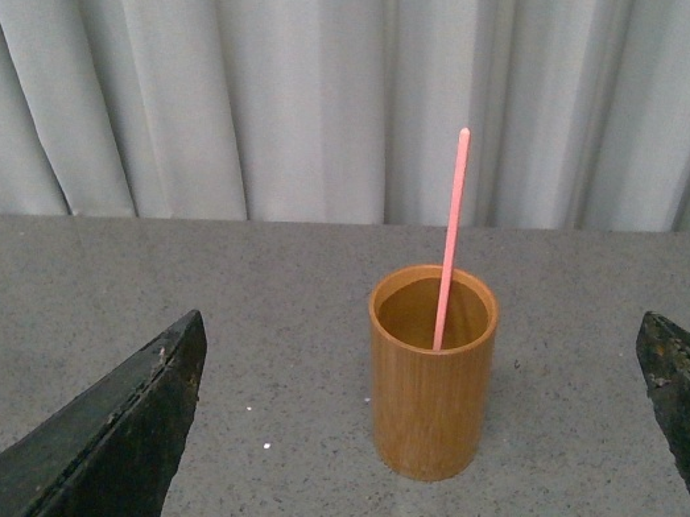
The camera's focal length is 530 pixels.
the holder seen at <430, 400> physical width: 7.3 cm
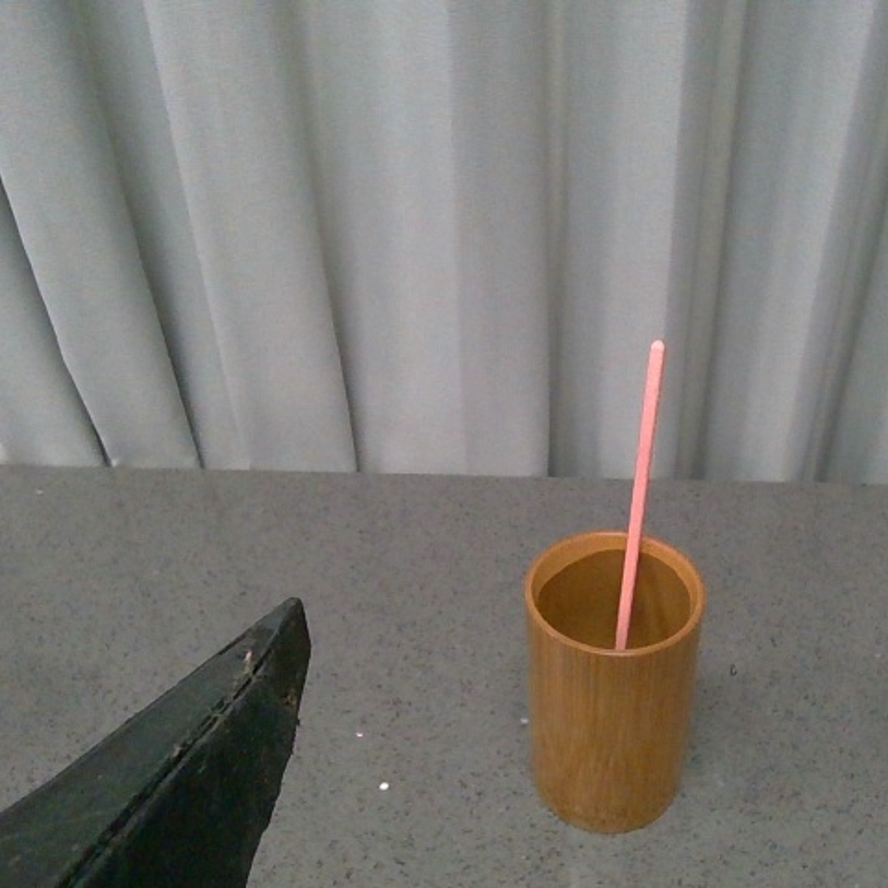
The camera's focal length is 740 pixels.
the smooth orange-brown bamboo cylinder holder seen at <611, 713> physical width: 7.3 cm
